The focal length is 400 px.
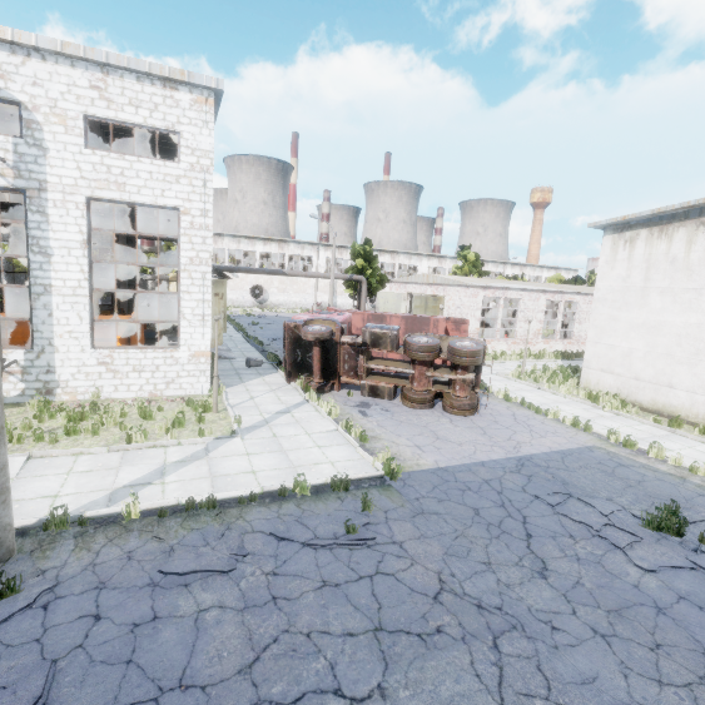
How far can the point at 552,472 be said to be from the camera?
11003 mm

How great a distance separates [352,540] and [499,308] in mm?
25977

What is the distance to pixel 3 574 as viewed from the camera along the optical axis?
6.01 metres

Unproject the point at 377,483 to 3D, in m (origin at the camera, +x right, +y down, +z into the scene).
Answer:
(0.57, 3.11, 9.65)

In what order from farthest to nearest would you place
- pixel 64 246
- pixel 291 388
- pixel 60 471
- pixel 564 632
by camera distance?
pixel 291 388, pixel 64 246, pixel 60 471, pixel 564 632

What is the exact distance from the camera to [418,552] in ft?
24.0

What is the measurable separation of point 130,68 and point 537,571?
56.9ft

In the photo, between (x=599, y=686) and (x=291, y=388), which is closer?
(x=599, y=686)

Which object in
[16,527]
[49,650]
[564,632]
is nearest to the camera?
[49,650]

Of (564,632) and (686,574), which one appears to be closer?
(564,632)

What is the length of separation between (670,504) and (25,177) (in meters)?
19.7

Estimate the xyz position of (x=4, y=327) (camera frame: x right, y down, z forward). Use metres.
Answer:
(-13.28, -0.97, 14.85)

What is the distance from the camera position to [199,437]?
11.5m

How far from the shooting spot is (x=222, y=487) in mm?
8937

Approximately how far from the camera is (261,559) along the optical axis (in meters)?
6.82

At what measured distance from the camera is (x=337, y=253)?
2336 inches

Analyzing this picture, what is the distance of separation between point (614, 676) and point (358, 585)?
3.44m

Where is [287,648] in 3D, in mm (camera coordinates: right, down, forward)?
(-853, 3805, 5258)

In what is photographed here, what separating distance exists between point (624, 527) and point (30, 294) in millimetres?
17631

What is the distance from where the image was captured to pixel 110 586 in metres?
5.97

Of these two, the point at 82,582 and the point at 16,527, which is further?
the point at 16,527

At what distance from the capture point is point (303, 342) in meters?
17.0

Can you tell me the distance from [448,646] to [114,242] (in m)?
32.2
